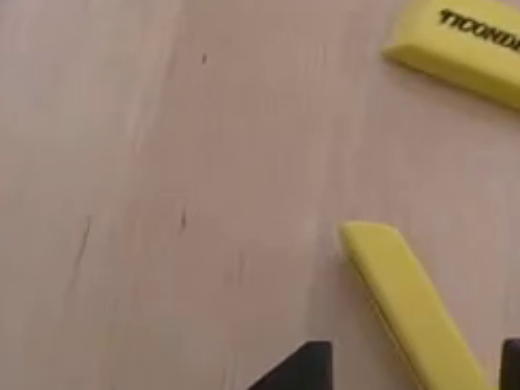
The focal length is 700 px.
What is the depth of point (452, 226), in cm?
16.9
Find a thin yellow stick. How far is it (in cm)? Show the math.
Pixel: (420, 331)
Edge pixels: (397, 348), (453, 318)
Size in pixels = sqrt((453 - 397)**2 + (348 - 318)**2) = 64 px
Actual size ~ 1.4 cm
Depth = focal length * actual size / size in pixels = 700 * 1.4 / 64 = 15.3 cm
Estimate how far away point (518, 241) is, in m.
0.17
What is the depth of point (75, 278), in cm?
16.6
